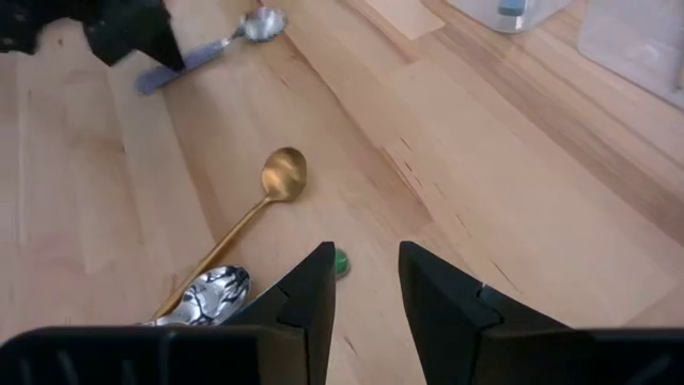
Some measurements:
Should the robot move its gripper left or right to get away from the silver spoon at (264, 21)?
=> right
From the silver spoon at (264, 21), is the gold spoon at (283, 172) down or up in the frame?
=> down
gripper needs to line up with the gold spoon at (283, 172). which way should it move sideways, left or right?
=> left
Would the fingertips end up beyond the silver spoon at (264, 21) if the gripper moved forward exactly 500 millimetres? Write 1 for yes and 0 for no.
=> 1
